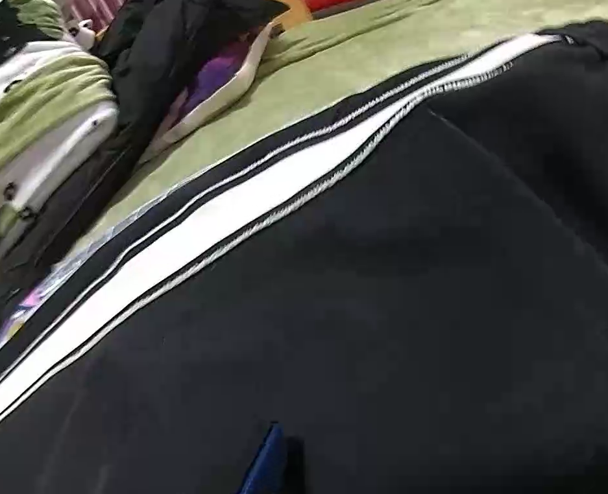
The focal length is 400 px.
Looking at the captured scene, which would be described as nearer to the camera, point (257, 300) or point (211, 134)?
point (257, 300)

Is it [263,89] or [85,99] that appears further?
[263,89]

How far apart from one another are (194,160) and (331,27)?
1.282 ft

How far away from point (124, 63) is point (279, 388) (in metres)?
0.500

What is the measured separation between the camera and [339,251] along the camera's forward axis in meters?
0.159

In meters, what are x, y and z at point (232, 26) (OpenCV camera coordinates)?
(-0.117, -0.324, 0.516)

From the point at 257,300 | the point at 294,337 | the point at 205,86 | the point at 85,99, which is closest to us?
the point at 294,337

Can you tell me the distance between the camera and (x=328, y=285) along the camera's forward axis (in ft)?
0.493

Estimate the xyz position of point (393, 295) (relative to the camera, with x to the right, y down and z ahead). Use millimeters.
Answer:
(31, 16, 134)

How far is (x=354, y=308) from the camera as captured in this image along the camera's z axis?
0.137 metres

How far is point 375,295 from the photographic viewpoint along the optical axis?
13.7cm

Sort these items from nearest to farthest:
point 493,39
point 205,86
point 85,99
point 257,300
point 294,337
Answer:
point 294,337 < point 257,300 < point 493,39 < point 85,99 < point 205,86

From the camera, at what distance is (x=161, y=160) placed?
486 mm

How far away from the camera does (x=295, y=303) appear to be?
15.1cm

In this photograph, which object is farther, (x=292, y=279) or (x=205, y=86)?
(x=205, y=86)

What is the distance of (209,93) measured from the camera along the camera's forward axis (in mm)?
483

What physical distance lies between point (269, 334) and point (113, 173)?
409 mm

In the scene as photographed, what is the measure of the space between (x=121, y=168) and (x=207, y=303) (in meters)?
0.370

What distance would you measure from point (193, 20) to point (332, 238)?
1.489 feet

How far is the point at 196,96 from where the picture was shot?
48.7cm

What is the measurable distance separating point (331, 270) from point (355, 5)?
150.0 centimetres

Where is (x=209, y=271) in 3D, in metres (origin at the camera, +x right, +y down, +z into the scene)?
(-0.046, 0.011, 0.192)

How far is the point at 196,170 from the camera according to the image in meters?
0.375
